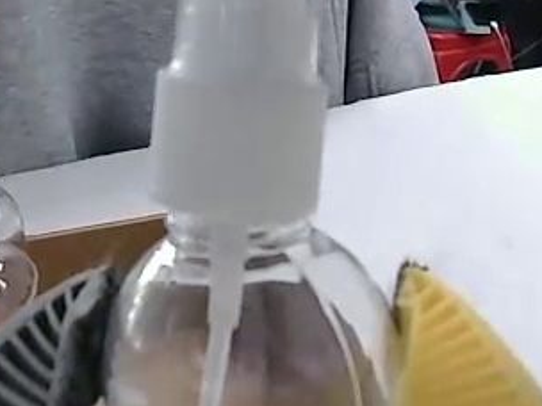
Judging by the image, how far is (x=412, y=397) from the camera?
0.101 m

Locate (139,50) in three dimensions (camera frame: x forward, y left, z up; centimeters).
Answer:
(49.4, 8.2, 9.5)

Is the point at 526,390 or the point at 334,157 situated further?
the point at 334,157

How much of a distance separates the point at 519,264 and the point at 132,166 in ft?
0.804

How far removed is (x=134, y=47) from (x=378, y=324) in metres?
0.407

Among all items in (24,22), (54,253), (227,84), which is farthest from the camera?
(24,22)

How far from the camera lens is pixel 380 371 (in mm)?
111

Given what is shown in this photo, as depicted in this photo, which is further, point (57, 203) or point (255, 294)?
point (57, 203)

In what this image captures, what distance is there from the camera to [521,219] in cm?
45.1

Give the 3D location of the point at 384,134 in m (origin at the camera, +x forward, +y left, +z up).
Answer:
(0.554, -0.077, 0.047)

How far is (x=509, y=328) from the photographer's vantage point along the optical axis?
371 mm

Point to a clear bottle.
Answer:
(241, 392)

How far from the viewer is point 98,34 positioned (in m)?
0.478

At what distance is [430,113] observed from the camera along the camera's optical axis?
1.922 ft

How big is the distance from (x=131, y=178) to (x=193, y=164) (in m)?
0.414

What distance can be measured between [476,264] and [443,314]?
0.313m

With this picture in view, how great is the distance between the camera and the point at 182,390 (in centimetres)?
10.5

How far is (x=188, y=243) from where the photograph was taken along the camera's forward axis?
10.4cm
